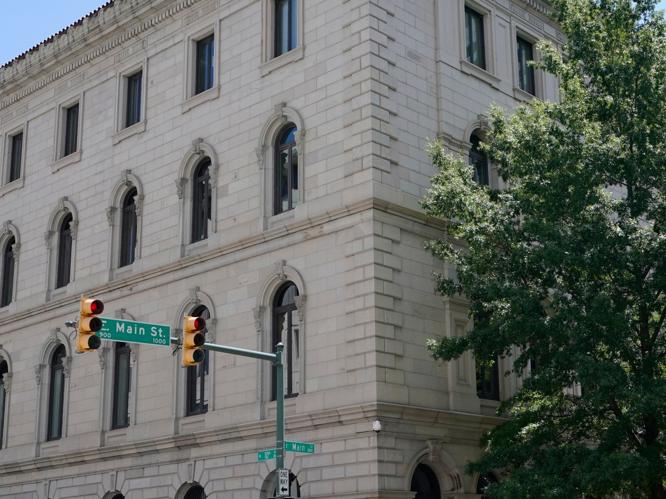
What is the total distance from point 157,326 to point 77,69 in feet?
68.7

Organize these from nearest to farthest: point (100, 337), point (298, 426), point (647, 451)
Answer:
point (100, 337), point (647, 451), point (298, 426)

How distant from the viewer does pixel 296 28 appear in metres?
31.6

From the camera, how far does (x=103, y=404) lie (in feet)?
113

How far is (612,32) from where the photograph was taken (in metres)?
26.8

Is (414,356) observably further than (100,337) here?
Yes

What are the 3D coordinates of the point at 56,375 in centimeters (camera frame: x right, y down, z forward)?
(-932, 426, 3739)

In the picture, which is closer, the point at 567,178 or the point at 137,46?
the point at 567,178

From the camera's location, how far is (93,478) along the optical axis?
111 ft

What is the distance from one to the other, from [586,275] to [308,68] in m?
10.5

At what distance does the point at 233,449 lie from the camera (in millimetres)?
29482

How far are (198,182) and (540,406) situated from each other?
1360cm

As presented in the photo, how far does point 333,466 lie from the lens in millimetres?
26832

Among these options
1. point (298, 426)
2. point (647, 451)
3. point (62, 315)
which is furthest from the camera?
point (62, 315)

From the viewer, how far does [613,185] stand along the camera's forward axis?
99.1ft

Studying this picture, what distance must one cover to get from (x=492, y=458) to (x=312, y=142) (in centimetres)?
1009

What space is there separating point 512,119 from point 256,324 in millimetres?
8900

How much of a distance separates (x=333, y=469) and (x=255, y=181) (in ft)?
29.3

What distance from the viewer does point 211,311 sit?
104 ft

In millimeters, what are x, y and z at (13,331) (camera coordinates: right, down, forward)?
(-11293, 2922, 39388)

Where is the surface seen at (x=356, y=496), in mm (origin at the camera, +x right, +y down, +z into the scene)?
(577, 5949, 26012)

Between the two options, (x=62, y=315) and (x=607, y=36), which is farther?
(x=62, y=315)

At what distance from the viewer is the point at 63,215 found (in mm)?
38881
